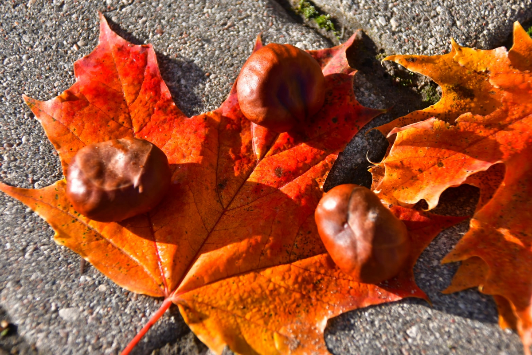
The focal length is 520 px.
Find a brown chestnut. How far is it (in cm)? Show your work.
Position in the image: (117, 179)
Edges: (66, 190), (168, 167)
Apparent size = √((168 - 66)² + (190 - 167)²) = 105 px
Physical size ≈ 3.1 cm
Depth = focal length × physical size / apparent size = 520 × 3.1 / 105 = 15.4 cm
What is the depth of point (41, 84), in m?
0.193
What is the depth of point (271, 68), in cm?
16.3
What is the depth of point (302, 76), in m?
0.166
